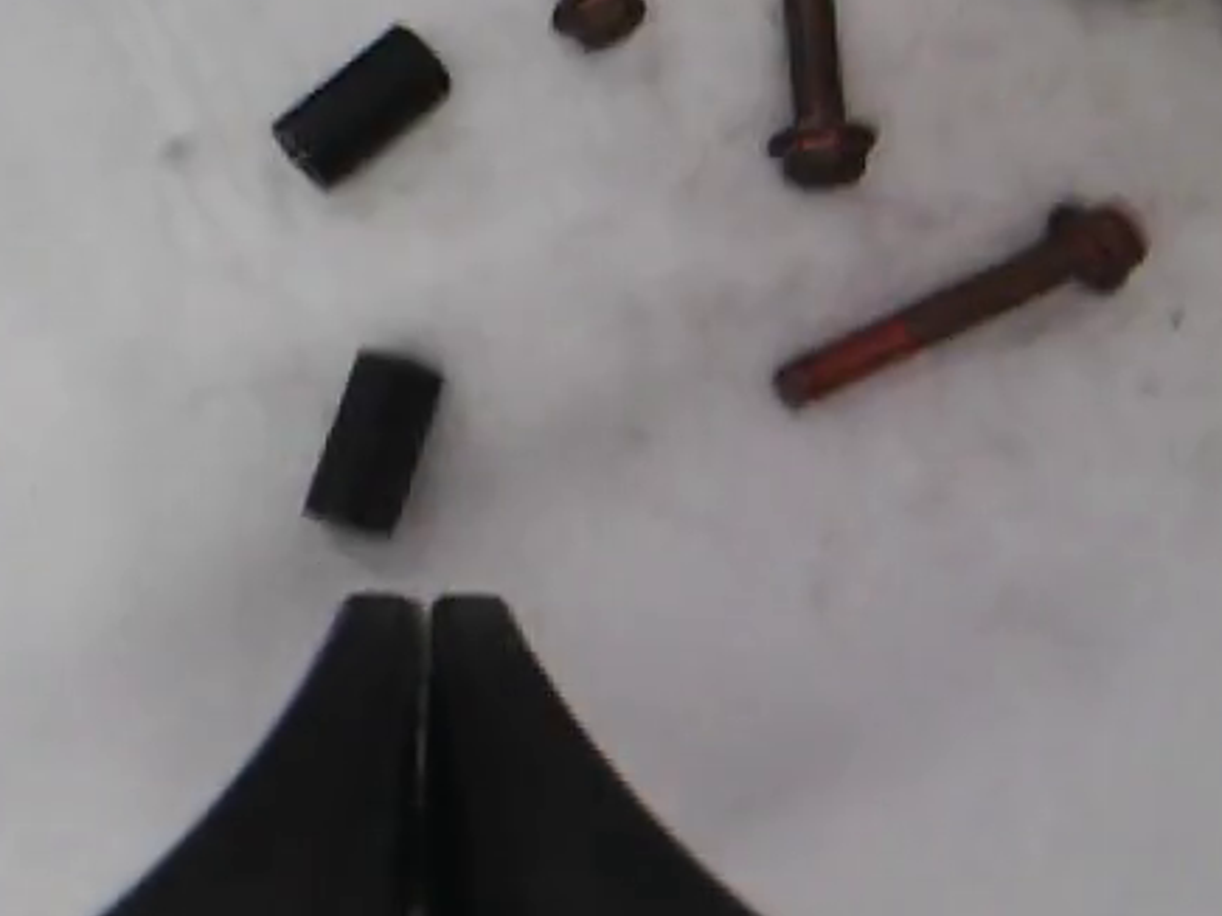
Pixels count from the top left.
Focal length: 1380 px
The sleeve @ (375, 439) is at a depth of 27.1 centimetres.
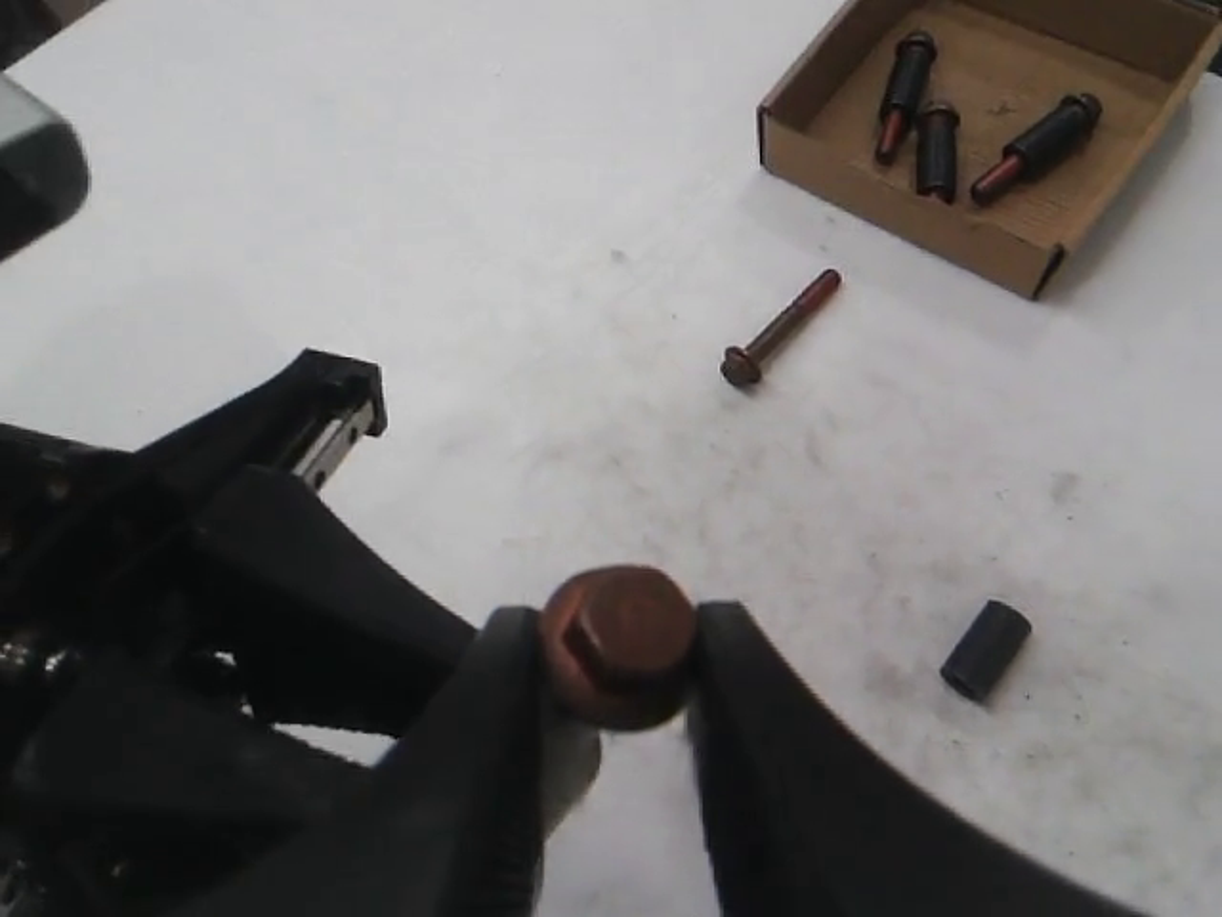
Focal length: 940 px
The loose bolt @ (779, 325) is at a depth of 41.9 centimetres.
